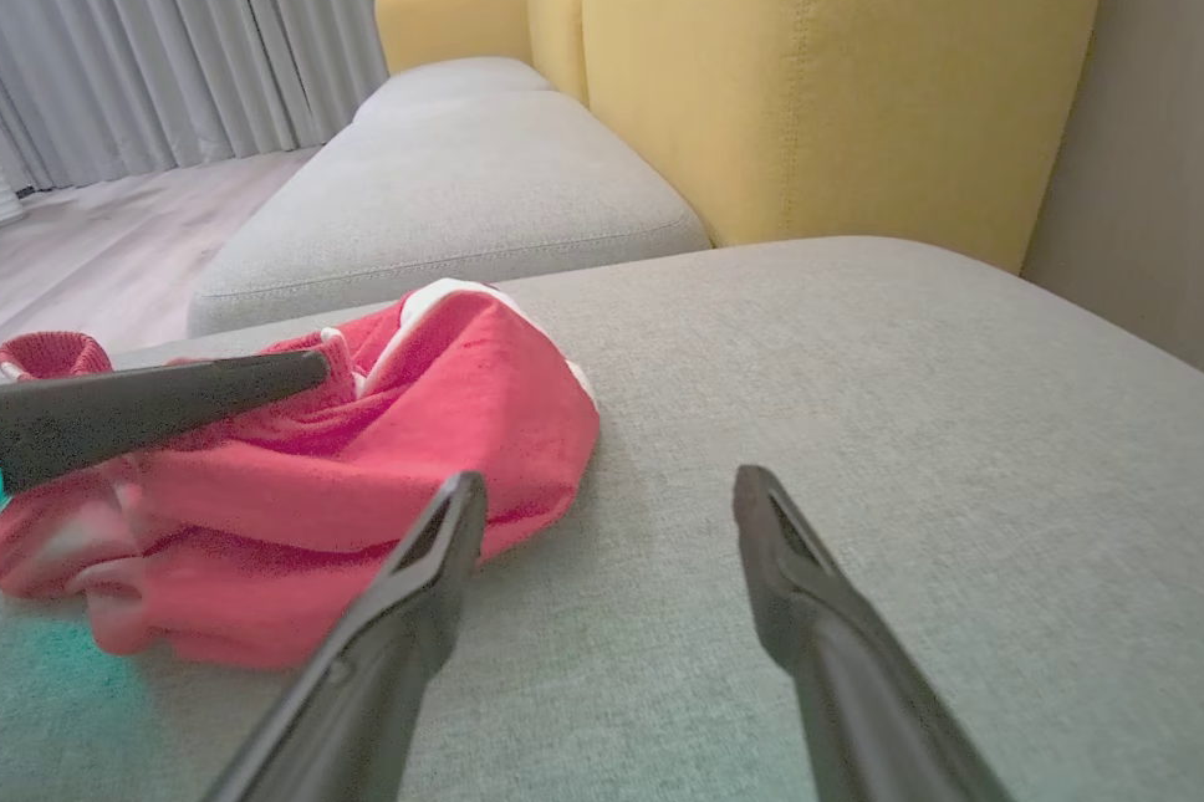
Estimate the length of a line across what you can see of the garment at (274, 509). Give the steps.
Physical size ≈ 16.1 cm
Edges: (89, 611), (560, 353)
Apparent size = √((560 − 89)² + (611 − 353)²) = 537 px
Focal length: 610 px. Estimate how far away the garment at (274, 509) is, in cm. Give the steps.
Depth = focal length × physical size / apparent size = 610 × 16.1 / 537 = 18.3 cm
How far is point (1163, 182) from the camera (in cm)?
50.2
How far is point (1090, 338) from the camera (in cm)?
31.2
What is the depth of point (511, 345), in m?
0.20
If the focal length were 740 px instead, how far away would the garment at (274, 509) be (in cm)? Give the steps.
Depth = focal length × physical size / apparent size = 740 × 16.1 / 537 = 22.2 cm
